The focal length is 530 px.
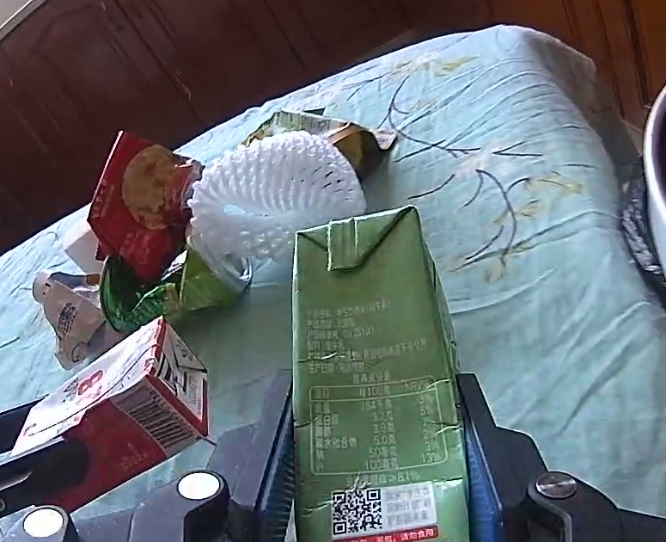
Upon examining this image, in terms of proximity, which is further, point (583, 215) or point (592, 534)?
point (583, 215)

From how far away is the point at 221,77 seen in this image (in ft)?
4.708

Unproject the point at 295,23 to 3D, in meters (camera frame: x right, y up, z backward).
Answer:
(-0.117, 0.706, -1.404)

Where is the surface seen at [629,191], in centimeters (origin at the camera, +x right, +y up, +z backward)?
(12.6, 3.3, -20.0)

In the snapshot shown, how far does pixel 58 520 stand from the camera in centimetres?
7.1

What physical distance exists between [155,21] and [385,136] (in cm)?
125.7

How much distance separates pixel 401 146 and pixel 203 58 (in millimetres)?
1274

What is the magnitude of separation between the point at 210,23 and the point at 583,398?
4.772ft

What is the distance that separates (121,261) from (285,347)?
11.6 cm

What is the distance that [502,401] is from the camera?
172 millimetres

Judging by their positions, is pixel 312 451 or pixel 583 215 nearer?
pixel 312 451

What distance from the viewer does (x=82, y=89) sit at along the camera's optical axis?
4.347 feet

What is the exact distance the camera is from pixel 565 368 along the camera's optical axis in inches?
6.49

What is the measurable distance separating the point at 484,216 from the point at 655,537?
0.181m

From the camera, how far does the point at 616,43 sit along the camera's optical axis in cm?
69.2

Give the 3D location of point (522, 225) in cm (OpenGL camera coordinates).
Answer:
(8.0, 1.9, -21.6)

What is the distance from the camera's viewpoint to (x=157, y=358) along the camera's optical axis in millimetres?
172

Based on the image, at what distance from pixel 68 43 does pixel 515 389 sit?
149.4 cm

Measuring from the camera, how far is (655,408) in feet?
0.451

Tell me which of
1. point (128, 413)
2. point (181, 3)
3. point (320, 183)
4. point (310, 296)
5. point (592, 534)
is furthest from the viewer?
point (181, 3)

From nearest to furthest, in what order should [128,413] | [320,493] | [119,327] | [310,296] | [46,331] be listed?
[320,493] < [310,296] < [128,413] < [119,327] < [46,331]

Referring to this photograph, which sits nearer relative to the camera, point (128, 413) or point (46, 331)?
point (128, 413)

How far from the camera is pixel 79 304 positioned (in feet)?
0.959
